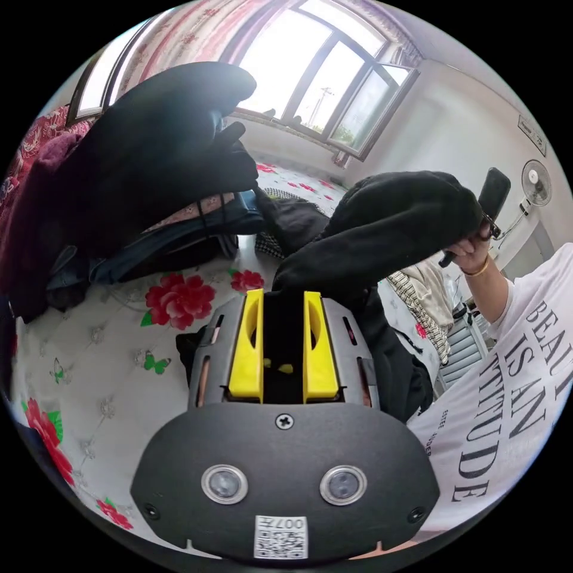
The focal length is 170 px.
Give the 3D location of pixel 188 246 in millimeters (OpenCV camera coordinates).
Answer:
(-262, -116, 387)

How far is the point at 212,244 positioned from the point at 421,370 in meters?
0.800

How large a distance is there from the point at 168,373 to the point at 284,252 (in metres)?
0.425

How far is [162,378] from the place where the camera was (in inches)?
9.55

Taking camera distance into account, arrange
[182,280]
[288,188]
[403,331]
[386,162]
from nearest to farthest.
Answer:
[182,280] < [403,331] < [288,188] < [386,162]

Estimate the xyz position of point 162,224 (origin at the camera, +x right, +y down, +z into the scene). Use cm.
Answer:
(-25.2, -13.2, 26.3)

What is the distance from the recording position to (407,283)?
813 millimetres

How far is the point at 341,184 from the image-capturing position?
2.222 m

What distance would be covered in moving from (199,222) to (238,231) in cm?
11.6

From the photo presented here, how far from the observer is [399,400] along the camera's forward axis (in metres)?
0.347

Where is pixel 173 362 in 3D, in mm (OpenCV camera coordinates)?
(-231, 142, 273)

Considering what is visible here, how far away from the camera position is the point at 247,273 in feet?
1.593

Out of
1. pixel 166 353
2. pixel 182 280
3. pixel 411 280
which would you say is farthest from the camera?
pixel 411 280

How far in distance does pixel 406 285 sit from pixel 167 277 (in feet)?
3.501

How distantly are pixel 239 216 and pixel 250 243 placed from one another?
202mm

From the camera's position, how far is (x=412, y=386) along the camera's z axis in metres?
0.385

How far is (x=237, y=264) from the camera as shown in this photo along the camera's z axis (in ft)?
1.614

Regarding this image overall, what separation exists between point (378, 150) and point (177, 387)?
9.468ft

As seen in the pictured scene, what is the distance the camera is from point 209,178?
249 mm

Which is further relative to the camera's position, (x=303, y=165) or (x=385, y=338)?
(x=303, y=165)

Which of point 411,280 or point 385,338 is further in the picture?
point 411,280

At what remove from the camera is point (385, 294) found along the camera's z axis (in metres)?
0.718

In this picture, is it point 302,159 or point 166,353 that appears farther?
point 302,159
